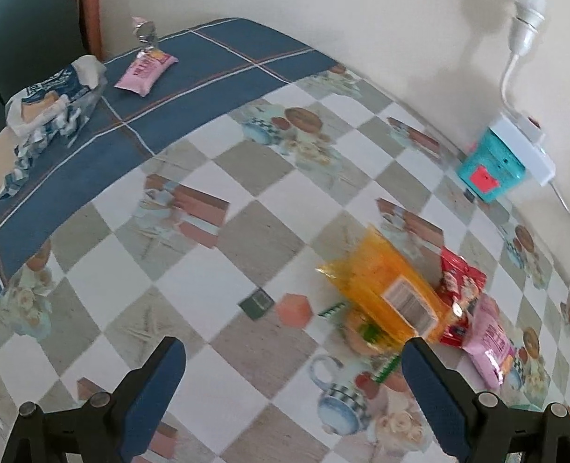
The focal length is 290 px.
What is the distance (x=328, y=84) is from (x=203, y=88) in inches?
7.28

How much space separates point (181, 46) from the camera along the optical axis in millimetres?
398

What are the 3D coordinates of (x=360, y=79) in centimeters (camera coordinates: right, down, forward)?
(12.3, -25.6, 41.9)

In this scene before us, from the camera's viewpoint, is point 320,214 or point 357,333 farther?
point 320,214

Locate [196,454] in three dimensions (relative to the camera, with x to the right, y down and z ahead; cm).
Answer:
(-6.7, 16.1, 15.6)

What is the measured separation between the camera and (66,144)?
26.0 centimetres

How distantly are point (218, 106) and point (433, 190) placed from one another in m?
0.29

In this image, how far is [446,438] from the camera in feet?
0.20

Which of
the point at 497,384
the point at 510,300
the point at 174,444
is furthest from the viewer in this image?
the point at 510,300

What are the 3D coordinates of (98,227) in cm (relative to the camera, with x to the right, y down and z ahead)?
(-17.2, -0.8, 22.4)

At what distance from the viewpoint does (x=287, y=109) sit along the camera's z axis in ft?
1.13

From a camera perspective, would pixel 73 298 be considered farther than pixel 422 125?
No

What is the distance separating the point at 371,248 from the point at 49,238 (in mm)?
291

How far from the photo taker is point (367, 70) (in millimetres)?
427

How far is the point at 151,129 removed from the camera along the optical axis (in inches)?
11.42

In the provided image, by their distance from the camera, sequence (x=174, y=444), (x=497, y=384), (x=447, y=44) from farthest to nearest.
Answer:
1. (x=447, y=44)
2. (x=497, y=384)
3. (x=174, y=444)

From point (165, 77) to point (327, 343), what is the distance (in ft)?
1.30

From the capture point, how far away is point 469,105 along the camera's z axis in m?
0.34

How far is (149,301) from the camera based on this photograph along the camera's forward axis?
20.6cm

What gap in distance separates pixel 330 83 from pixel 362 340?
1.214 ft

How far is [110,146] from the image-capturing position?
26.9 cm

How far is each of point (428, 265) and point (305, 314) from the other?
0.15 metres

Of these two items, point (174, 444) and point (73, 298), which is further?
point (73, 298)
